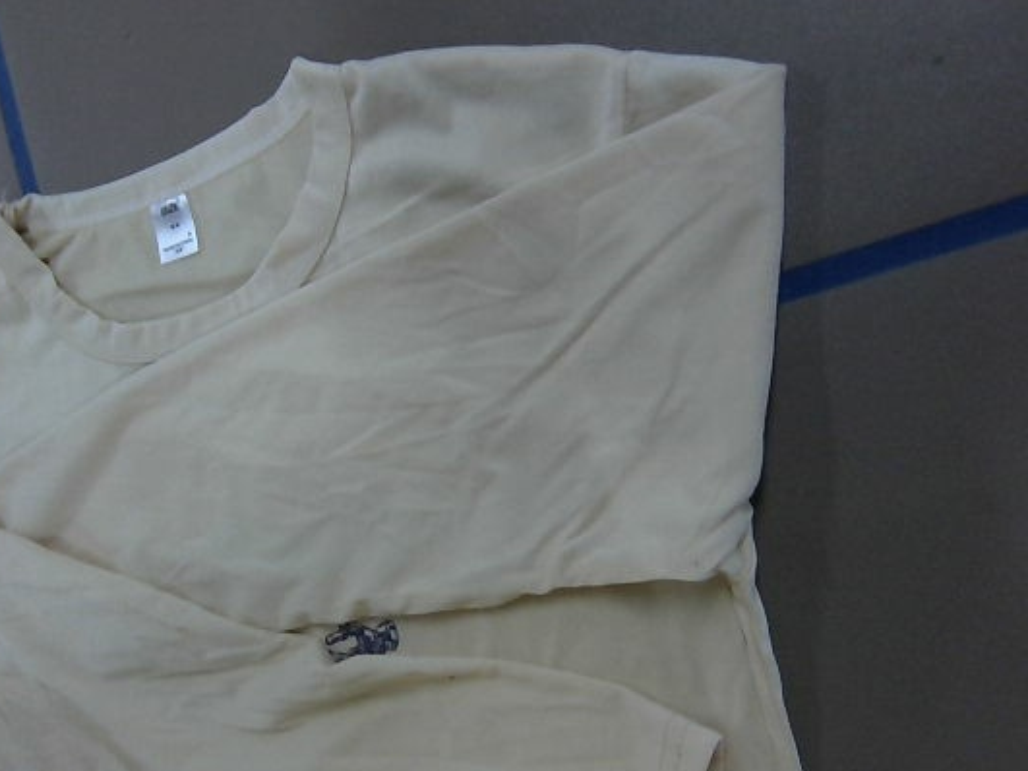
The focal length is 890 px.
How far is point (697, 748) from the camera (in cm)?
31.3
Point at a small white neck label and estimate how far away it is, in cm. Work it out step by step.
Location: (173, 212)
Edge pixels: (168, 198), (180, 259)
Size in pixels = sqrt((180 - 168)**2 + (259 - 198)**2) = 62 px
Real size ~ 2.6 cm
Distance = focal length * real size / size in pixels = 890 * 2.6 / 62 = 37.3 cm
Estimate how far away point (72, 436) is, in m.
0.403
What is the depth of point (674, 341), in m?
0.303
